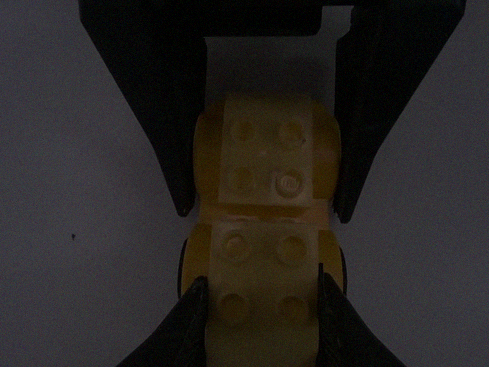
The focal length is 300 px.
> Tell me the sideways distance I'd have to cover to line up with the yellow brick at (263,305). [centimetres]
right by 0.3 centimeters
